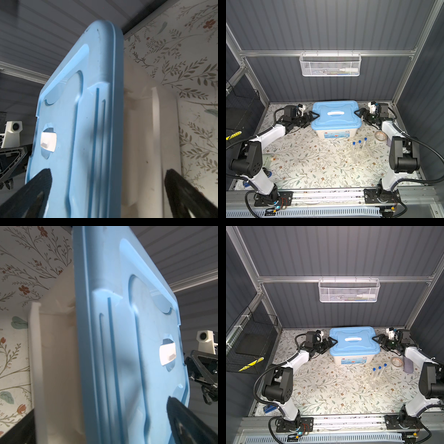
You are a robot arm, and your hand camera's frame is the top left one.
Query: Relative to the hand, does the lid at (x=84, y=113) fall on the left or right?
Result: Looks like left.
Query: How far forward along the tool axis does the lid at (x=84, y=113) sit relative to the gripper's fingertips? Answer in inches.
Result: I'd say 1.5 inches.
